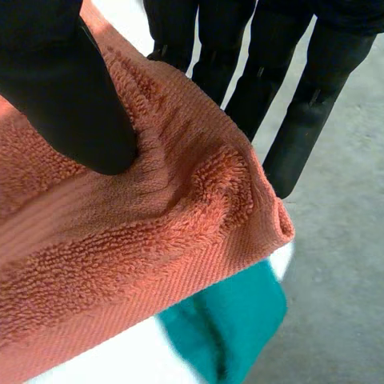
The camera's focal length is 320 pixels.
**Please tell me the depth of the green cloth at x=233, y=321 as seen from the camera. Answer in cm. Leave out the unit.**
34.0

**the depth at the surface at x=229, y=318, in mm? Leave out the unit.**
339

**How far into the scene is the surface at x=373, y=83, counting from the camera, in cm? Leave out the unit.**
55.0

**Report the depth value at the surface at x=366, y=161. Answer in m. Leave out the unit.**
0.600

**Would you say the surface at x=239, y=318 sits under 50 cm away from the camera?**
Yes.

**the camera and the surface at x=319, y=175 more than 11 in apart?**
Yes.

